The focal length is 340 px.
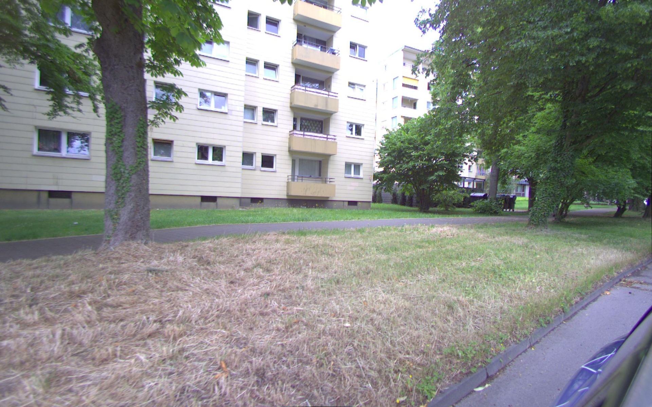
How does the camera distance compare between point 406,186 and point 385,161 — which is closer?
point 385,161

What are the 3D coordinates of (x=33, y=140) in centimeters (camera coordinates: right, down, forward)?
(-1195, -237, 1396)

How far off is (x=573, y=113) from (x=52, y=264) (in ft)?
45.3

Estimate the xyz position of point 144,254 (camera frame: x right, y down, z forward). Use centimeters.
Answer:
(-262, 78, 500)

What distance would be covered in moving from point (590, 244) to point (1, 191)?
2044 centimetres

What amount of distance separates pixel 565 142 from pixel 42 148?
20.7 meters

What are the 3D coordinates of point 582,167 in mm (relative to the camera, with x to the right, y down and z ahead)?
(10777, -1275, 13929)

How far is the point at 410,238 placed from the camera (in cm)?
817

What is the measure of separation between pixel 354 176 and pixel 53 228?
56.0 feet

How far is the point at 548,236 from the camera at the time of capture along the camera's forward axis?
971cm

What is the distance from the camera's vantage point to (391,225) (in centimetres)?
1136

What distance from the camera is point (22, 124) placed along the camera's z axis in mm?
13766

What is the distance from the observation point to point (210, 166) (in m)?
17.2

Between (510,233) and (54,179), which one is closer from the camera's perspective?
(510,233)

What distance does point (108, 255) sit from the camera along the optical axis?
4772 mm

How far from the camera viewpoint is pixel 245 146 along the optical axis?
1951 centimetres

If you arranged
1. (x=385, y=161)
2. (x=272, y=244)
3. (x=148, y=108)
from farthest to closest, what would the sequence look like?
(x=385, y=161) > (x=272, y=244) > (x=148, y=108)

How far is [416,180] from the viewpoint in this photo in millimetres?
23737

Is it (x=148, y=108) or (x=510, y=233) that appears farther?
(x=510, y=233)

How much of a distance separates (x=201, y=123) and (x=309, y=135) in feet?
21.3

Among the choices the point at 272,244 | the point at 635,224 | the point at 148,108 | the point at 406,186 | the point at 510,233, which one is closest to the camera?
the point at 148,108

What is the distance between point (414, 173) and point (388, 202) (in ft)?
24.2

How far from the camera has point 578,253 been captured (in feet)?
23.7
